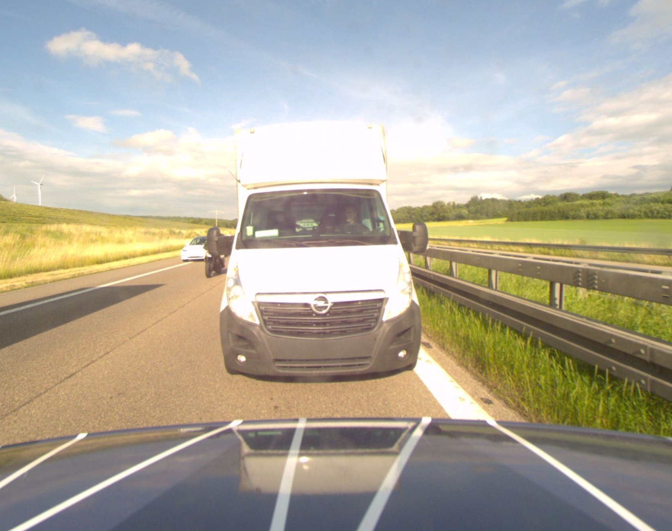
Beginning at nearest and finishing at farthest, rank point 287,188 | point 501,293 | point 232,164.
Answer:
point 287,188
point 232,164
point 501,293

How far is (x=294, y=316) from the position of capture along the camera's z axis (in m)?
3.27

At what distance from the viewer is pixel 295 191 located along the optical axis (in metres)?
4.47

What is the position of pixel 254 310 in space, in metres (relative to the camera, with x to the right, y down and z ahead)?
(-0.73, 0.39, 3.21)

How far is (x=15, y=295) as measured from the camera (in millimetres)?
10500

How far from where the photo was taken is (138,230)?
62.1 meters

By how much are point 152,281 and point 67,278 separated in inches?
186

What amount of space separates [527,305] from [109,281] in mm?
13403

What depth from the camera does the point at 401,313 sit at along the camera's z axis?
11.7 feet

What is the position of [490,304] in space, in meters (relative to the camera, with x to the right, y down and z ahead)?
(1.93, 0.47, 4.94)

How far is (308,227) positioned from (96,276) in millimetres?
14192

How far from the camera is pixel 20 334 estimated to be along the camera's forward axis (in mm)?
6088

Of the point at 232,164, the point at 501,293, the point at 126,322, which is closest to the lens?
the point at 232,164

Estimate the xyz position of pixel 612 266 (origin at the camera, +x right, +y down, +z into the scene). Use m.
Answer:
(12.10, -0.05, 17.48)

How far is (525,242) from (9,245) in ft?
123

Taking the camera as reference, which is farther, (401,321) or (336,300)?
(401,321)

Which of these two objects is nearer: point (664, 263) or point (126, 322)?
point (126, 322)

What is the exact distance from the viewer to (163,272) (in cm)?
1576

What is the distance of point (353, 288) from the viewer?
136 inches

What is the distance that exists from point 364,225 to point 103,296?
8.45m

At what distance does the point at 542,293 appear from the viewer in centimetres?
390

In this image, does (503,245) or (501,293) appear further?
(503,245)

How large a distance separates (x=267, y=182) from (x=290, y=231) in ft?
3.19
